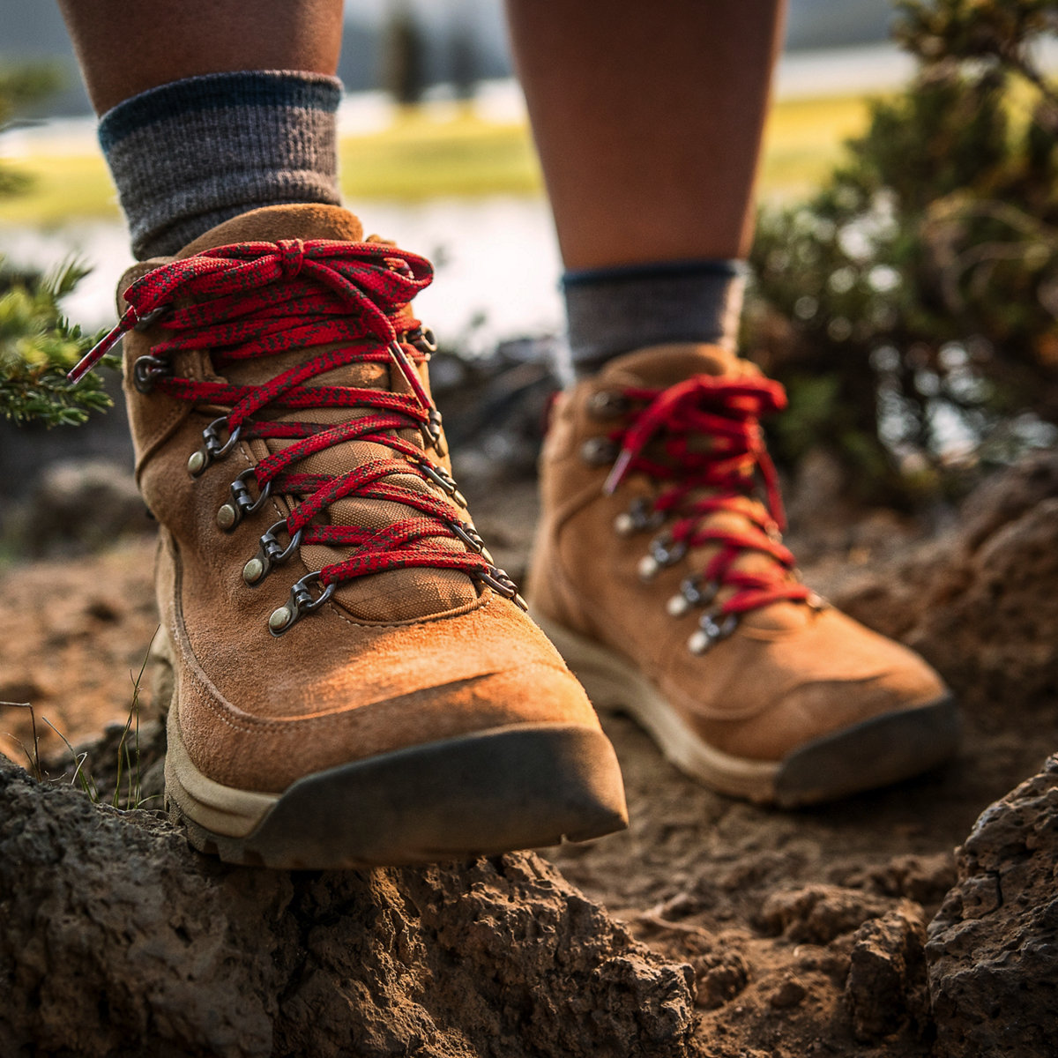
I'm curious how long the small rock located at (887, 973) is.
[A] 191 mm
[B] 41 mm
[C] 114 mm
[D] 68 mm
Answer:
[B] 41 mm
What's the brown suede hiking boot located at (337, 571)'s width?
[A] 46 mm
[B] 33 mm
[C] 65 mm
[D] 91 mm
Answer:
[D] 91 mm
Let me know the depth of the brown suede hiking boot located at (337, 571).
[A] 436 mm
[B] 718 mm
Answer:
[A] 436 mm
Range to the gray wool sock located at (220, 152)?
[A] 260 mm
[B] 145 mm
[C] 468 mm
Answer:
[C] 468 mm
